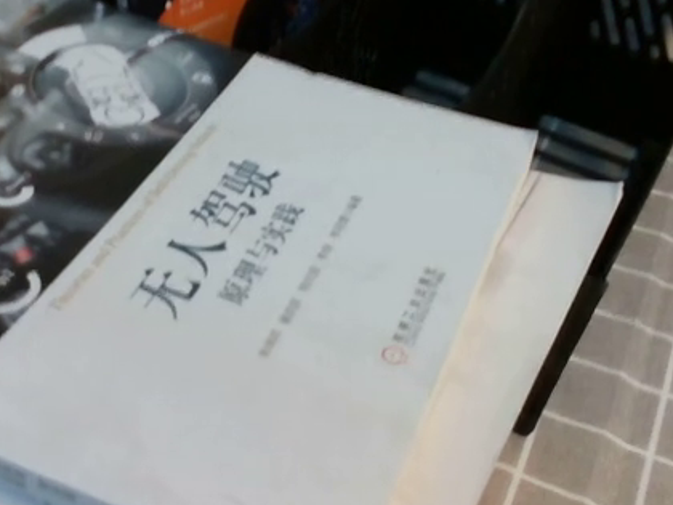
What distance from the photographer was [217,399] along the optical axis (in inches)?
9.45

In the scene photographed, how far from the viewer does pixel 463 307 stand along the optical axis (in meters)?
0.277

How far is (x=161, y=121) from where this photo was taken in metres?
0.320

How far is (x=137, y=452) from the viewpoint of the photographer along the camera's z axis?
0.739 feet

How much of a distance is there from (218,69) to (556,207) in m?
0.126

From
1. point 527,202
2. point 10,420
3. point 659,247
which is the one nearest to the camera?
point 10,420

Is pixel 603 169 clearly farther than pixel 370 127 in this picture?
Yes

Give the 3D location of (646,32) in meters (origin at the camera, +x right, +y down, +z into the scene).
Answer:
(0.172, -0.122, 0.566)

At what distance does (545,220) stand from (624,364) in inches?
6.52

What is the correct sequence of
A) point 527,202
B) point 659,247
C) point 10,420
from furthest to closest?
point 659,247
point 527,202
point 10,420

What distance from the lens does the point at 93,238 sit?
275mm

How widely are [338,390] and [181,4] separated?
0.289 metres

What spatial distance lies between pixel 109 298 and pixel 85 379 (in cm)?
2.8

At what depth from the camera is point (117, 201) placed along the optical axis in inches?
11.33

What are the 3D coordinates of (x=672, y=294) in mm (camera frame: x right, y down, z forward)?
(172, 22, 510)

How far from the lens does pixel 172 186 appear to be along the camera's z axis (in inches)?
11.67

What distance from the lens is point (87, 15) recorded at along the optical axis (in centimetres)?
35.9

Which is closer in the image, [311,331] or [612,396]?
[311,331]

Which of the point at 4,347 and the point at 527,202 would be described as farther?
the point at 527,202

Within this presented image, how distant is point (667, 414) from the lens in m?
0.446

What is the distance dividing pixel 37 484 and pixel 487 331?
0.136m

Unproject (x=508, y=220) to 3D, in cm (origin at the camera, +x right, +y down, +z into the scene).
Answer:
(5.7, -1.0, 32.5)

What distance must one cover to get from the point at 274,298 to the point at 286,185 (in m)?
0.050
